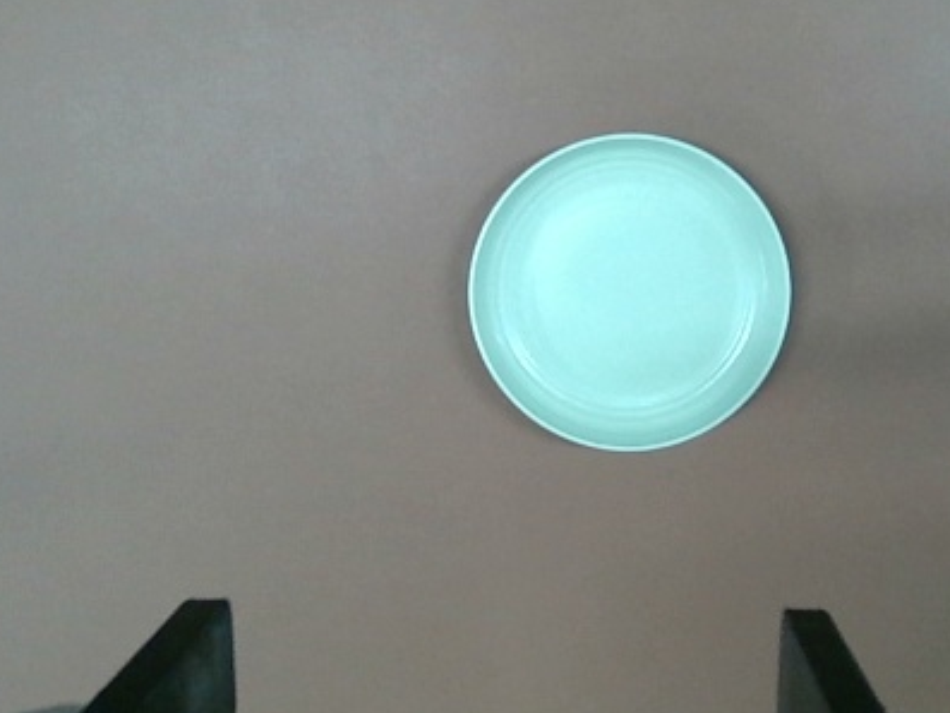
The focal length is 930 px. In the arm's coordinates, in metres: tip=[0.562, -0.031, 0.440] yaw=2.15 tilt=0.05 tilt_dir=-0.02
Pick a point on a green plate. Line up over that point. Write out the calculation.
Green plate: pixel (632, 258)
Spot straight below the gripper: (569, 312)
Error right in the image ≈ 0.040 m
Error up in the image ≈ 0.034 m
Image right, in the arm's axes = (cos(yaw), sin(yaw)) = (cos(2.15), sin(2.15)) = (-0.547, 0.837)
Image up, in the arm's axes = (-sin(yaw), cos(yaw)) = (-0.837, -0.547)
Move = error right × image right + error up × image up = 0.040 × (-0.547, 0.837) + 0.034 × (-0.837, -0.547) = (-0.050, 0.015) m
Goal = tip + move = (0.562, -0.031) + (-0.050, 0.015) = (0.512, -0.016) m
Distance to move = √((-0.050)² + 0.015²) = 0.052 m
Already lined up (within 0.02 m)? 0.052 ≥ 0.02, so no
